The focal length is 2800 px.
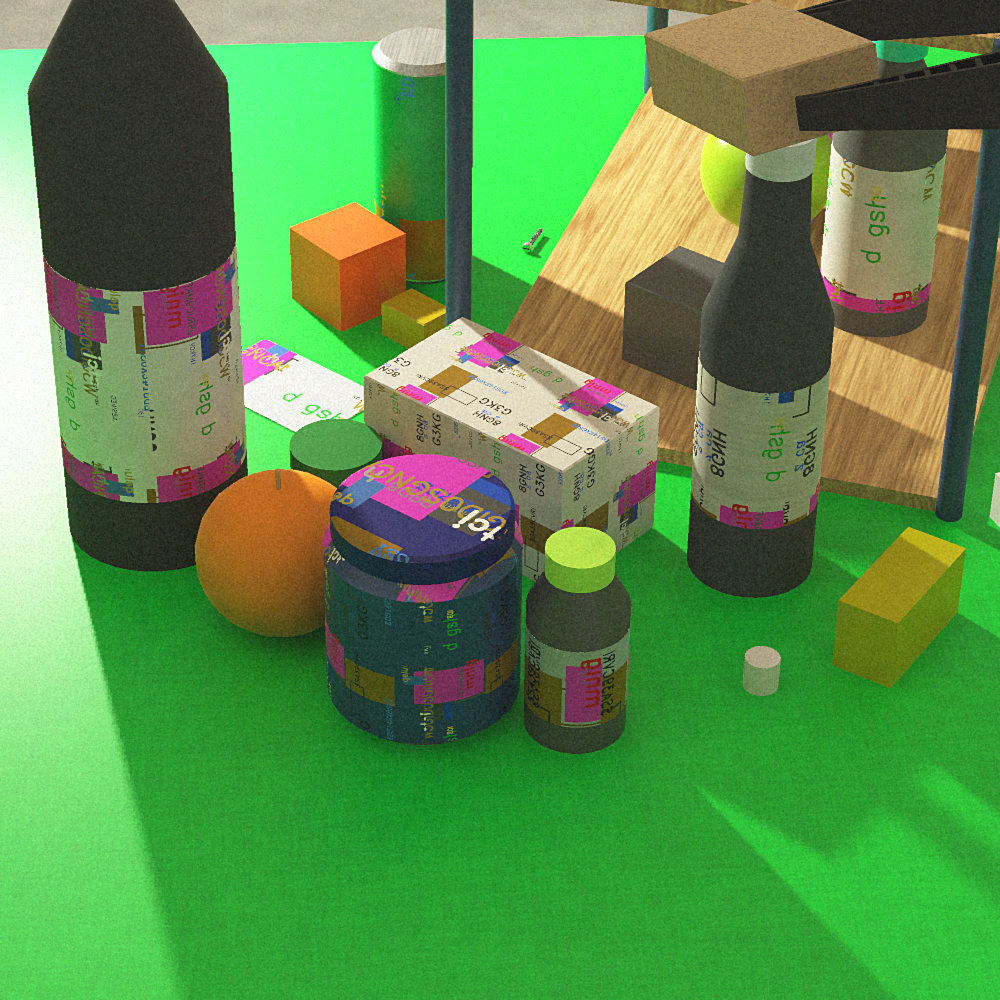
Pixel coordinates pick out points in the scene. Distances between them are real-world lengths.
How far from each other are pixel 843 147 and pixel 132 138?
1.367ft

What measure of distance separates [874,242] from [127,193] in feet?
1.426

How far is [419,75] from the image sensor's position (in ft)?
4.831

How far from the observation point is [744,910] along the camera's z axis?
45.20 inches

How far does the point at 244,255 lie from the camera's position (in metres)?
1.575

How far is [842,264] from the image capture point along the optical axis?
1.479m

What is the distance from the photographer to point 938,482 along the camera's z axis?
1.385 m

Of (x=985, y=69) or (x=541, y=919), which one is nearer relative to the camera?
(x=985, y=69)

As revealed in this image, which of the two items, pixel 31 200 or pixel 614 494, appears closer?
pixel 614 494

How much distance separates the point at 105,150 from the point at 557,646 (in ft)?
0.944

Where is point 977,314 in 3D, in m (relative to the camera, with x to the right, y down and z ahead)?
(0.222, -0.086, 1.303)

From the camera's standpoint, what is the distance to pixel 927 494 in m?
1.377

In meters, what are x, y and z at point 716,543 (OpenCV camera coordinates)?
(0.101, 0.020, 1.310)

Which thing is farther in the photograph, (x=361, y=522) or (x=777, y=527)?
(x=777, y=527)

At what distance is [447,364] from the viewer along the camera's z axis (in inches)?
53.25

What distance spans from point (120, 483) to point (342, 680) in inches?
6.27

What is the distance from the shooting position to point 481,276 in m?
1.559
